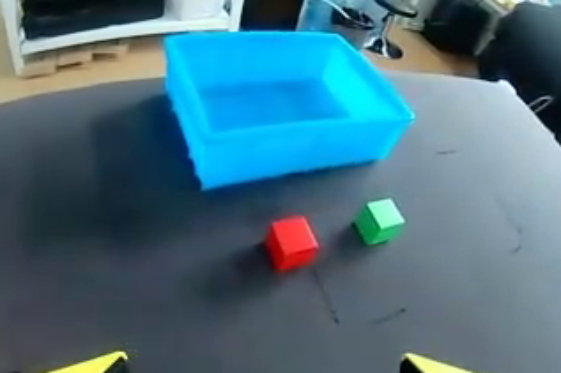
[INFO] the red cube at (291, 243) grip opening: 1.6 in
